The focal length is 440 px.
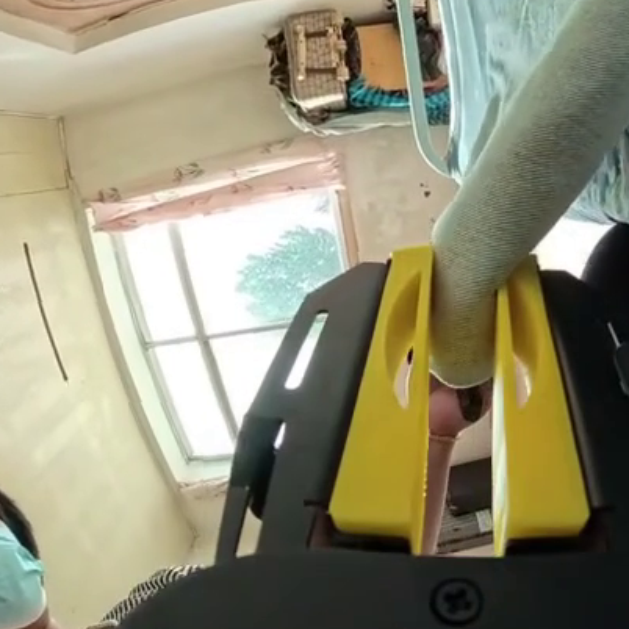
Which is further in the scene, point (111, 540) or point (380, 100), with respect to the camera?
point (111, 540)

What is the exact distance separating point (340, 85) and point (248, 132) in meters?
1.150

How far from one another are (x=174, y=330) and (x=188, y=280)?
0.539 metres

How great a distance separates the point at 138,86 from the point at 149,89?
0.337 ft

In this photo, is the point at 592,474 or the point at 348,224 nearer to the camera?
the point at 592,474

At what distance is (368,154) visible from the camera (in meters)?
3.204

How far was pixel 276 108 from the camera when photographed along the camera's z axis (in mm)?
3157

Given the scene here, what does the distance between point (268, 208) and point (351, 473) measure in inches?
143.09

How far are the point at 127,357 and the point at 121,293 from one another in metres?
0.584

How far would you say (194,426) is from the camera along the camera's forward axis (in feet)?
14.885

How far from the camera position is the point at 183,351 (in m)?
4.231

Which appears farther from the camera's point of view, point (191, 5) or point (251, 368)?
point (251, 368)

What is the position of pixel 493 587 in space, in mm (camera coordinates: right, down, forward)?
(20, 35, 46)

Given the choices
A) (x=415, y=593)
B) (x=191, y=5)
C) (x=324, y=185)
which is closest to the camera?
(x=415, y=593)

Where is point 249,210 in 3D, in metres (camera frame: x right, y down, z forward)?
(-0.557, -0.834, 3.614)

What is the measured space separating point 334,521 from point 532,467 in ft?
0.108

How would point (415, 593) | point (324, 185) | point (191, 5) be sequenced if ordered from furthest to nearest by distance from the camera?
point (324, 185), point (191, 5), point (415, 593)

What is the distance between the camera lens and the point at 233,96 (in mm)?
3178

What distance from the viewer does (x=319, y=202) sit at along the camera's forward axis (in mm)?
3482

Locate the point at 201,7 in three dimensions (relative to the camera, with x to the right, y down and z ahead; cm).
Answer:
(-72.4, -159.9, 204.2)

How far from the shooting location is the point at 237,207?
3428mm

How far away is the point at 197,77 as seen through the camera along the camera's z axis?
3124mm

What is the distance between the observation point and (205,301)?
158.02 inches
